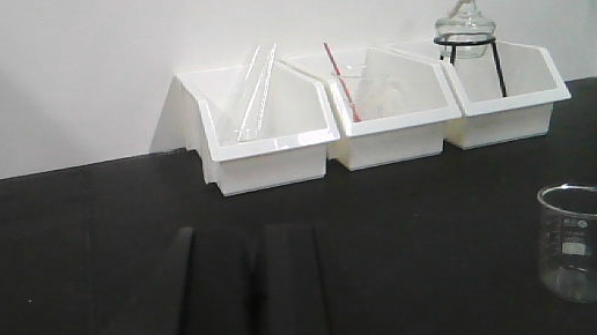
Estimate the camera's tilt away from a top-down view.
69°
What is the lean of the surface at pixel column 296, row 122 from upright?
11°
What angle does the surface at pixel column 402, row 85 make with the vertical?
16°
